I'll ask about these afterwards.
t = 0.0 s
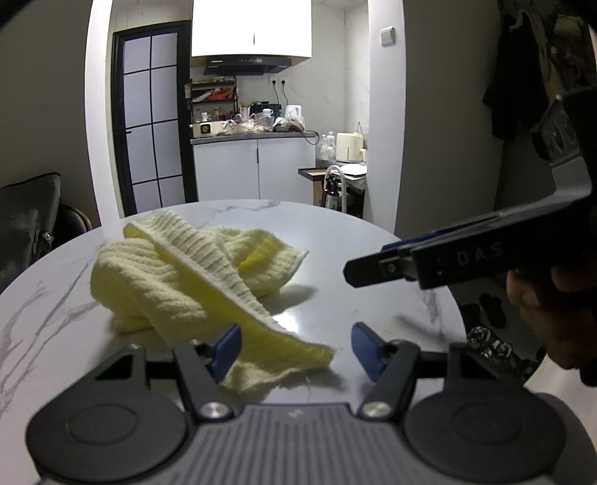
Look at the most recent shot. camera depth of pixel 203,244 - 207 mm.
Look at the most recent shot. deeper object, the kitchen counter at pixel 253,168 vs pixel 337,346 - The kitchen counter at pixel 253,168.
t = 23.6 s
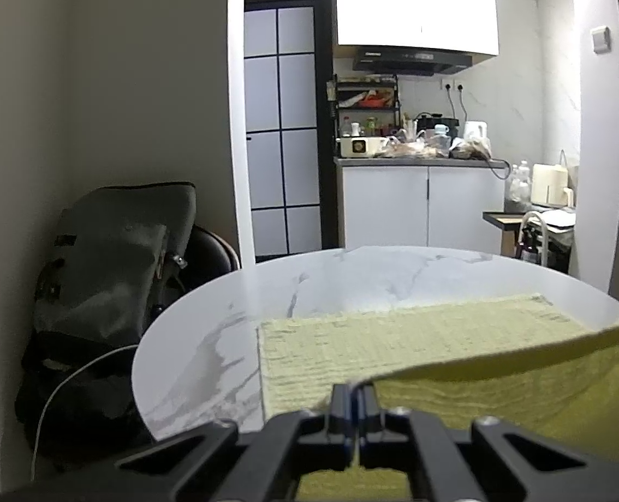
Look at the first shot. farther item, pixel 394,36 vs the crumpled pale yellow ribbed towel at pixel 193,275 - Pixel 394,36.
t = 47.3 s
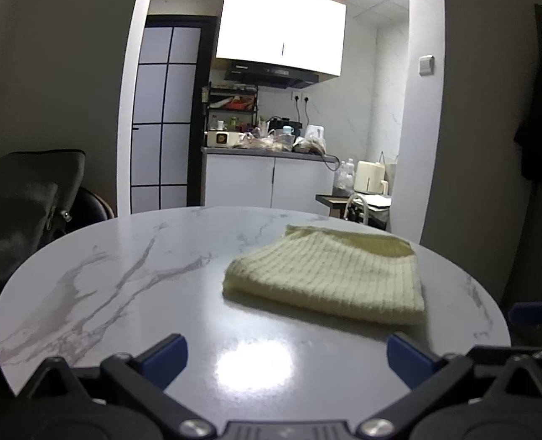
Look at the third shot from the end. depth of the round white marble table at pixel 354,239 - 350 mm.
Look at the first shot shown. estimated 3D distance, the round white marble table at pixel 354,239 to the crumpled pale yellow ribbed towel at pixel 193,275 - 224 mm.
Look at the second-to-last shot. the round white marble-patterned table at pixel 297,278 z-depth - 558 mm.
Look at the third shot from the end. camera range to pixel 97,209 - 694 mm.
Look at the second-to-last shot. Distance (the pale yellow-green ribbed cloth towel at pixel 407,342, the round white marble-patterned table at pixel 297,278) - 238 mm.
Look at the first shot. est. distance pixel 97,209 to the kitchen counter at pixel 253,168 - 1456 mm.
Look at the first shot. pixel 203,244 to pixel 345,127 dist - 2846 mm.
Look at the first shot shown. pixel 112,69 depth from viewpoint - 1539 mm.
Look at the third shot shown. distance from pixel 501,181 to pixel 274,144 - 1542 mm.
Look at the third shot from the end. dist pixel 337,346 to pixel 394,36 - 1270 mm.
